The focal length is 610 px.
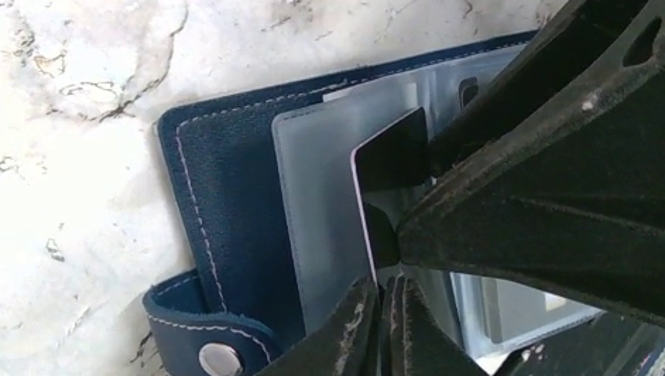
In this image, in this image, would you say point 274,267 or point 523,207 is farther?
point 274,267

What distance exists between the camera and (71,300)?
5.99 inches

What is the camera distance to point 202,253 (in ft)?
0.52

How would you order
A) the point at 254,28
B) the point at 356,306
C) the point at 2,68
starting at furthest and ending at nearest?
the point at 254,28, the point at 2,68, the point at 356,306

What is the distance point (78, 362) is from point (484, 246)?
0.10m

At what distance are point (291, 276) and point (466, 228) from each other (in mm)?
53

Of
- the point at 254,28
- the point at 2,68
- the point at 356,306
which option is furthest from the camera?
the point at 254,28

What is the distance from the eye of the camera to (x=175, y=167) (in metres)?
0.15

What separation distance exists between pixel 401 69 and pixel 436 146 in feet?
0.08

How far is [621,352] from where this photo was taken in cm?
24.0

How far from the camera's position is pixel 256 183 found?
0.16 metres

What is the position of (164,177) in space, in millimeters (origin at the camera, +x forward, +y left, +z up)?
(157, 40, 2)

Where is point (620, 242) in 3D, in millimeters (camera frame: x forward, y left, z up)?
(127, -63, -12)

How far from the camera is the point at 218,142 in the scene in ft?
0.52

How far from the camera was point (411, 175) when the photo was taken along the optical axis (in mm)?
170

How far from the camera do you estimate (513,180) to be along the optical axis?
0.415 feet

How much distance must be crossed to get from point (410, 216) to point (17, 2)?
9.7cm

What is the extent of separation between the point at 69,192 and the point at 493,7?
13.1 cm

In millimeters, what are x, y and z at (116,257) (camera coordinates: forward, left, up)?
(155, 51, -17)

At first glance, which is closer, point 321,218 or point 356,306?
point 356,306

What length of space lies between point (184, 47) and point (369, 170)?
2.11 inches

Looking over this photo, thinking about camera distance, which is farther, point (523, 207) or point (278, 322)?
point (278, 322)

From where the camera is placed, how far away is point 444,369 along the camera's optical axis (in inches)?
3.35
